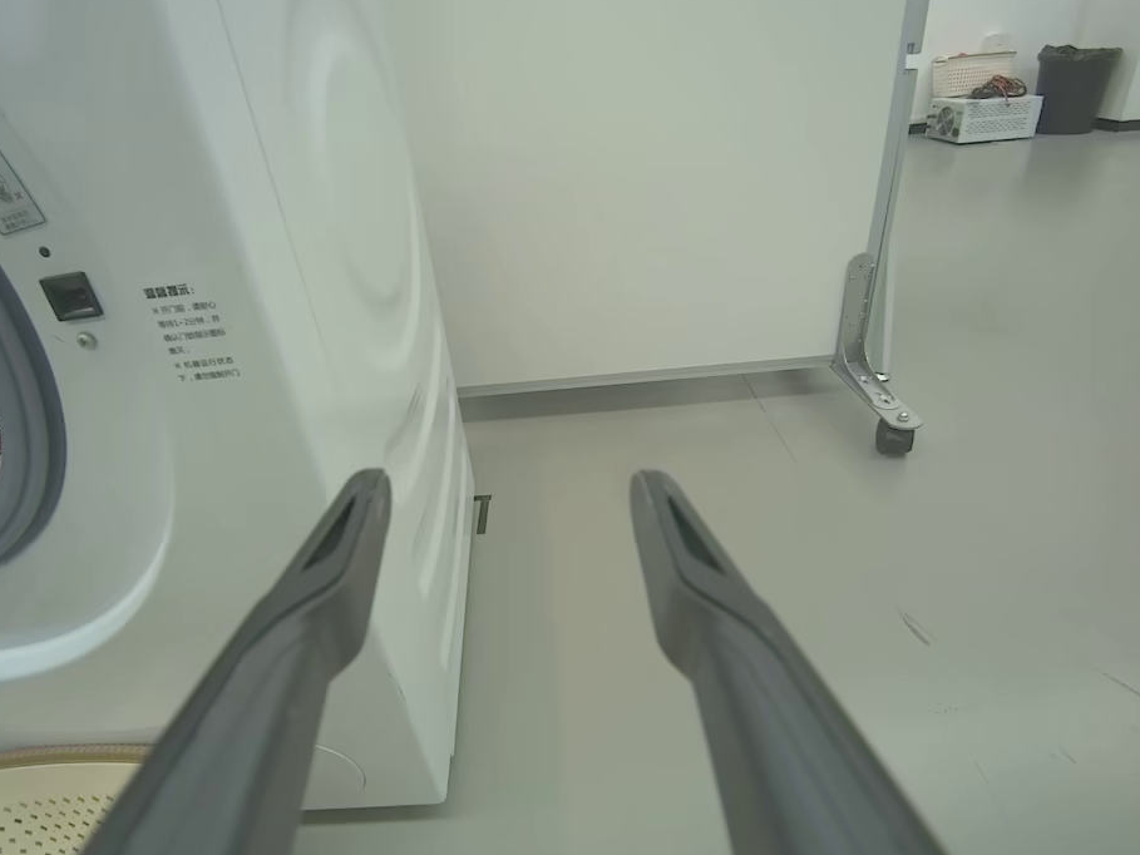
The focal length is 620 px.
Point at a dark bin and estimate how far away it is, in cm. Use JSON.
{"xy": [1076, 87], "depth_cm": 253.5}
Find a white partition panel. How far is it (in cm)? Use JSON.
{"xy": [662, 169], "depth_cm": 78.4}
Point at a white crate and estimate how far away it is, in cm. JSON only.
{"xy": [982, 117], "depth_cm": 261.0}
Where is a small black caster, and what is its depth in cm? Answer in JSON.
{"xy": [894, 435], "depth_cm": 79.2}
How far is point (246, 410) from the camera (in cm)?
28.6
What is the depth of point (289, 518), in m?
0.323
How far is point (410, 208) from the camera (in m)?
0.606
